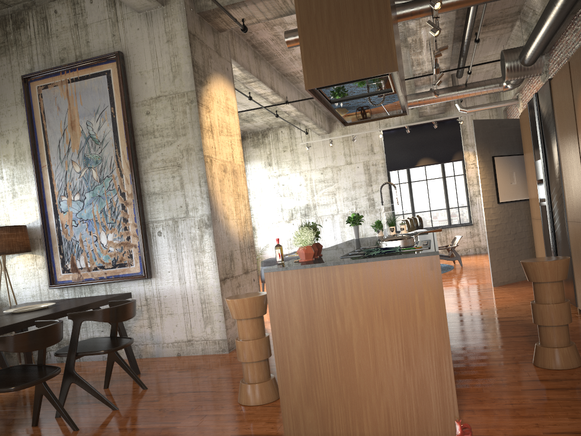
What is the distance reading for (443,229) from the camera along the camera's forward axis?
652 inches

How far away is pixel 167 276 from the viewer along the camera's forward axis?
22.5 feet

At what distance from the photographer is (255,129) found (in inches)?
711

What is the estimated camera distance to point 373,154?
17072 mm

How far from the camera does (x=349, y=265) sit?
3524 mm

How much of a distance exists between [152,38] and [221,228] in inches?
107

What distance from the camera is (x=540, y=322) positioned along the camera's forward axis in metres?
4.55

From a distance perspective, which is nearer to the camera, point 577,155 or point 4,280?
point 577,155

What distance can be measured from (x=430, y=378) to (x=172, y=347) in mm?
4369

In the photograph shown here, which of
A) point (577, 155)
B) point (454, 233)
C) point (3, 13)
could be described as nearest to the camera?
point (577, 155)

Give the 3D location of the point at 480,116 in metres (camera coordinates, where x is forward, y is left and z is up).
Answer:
(16.09, -6.07, 3.78)

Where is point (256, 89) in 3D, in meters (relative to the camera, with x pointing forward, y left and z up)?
(11.01, 0.74, 3.17)

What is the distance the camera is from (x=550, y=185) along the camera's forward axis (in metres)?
7.03

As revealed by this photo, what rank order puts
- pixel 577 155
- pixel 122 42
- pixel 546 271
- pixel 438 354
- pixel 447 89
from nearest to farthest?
pixel 438 354 → pixel 546 271 → pixel 577 155 → pixel 122 42 → pixel 447 89

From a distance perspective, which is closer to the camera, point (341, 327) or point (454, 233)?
point (341, 327)

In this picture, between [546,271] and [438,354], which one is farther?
[546,271]

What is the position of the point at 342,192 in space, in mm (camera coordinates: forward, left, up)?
(17411, -1797, 1436)

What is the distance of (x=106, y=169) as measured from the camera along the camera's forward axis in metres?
6.98

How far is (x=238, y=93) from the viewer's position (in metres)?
13.3

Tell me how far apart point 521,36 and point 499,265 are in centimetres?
533

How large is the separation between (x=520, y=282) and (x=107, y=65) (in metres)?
8.00

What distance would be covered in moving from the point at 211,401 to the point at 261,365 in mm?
649

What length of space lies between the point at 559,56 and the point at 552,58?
0.51 m
